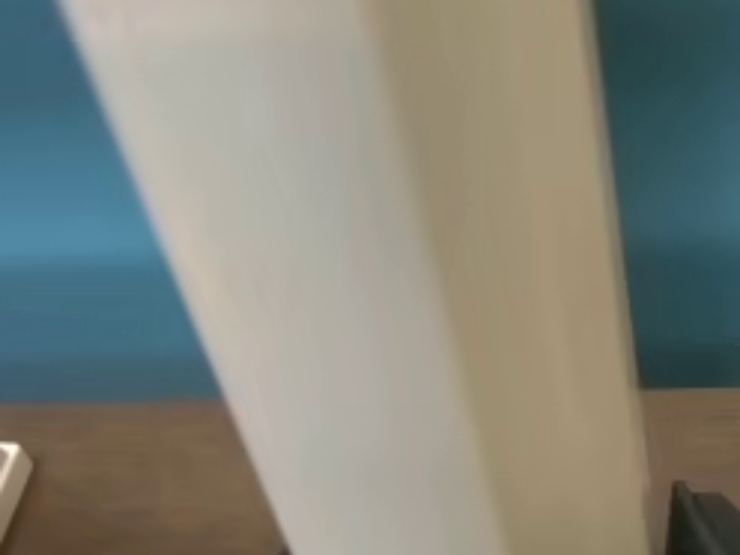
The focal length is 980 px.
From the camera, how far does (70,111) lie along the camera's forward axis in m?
0.09

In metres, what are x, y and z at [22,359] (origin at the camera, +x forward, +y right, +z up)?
(0.107, -0.035, -0.008)

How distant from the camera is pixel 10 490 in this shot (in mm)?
365

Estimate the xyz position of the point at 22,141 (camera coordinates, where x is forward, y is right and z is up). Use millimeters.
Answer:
(95, -31, 13)

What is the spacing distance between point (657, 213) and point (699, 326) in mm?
13

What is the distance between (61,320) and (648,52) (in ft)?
0.21

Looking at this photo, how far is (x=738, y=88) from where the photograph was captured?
75 mm

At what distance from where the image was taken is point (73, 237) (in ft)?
0.32

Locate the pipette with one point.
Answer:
[371, 228]

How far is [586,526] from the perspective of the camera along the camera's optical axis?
6.4 cm

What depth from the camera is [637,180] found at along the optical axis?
0.267 ft

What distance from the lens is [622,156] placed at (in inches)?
3.16

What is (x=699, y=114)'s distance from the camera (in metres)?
0.08
